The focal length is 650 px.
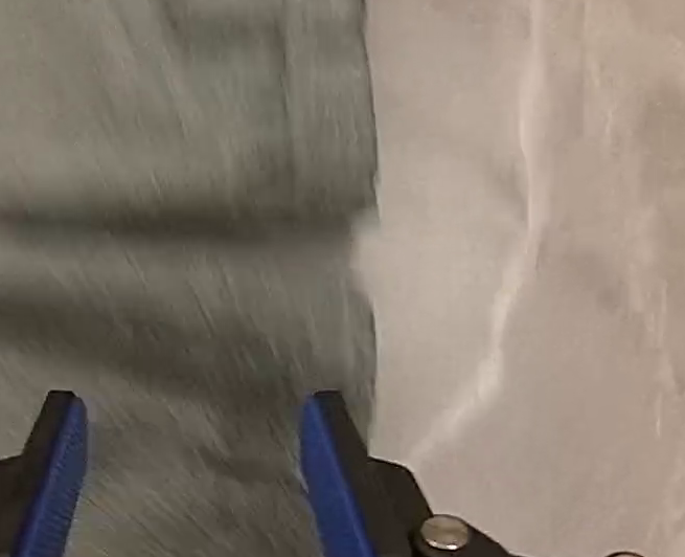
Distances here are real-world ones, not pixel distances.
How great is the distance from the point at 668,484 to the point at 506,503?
0.183 feet

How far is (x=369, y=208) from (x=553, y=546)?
0.335 feet

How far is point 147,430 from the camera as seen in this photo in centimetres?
14.8

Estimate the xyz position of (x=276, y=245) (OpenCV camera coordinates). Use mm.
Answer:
(-17, -9, 170)

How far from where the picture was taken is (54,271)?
0.153 m

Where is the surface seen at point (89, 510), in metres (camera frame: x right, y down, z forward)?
(-0.057, 0.056, 0.138)

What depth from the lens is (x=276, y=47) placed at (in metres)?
0.189

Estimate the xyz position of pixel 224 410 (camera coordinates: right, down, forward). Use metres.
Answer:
(-0.028, 0.032, 0.153)

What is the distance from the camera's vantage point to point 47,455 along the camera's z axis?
91 mm

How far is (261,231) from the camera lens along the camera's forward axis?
0.170 m

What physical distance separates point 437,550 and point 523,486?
8.0 cm

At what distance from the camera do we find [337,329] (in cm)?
16.5

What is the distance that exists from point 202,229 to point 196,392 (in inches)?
1.68

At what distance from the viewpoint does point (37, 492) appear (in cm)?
8.3

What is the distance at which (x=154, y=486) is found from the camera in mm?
144

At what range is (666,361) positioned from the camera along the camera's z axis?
0.176 meters
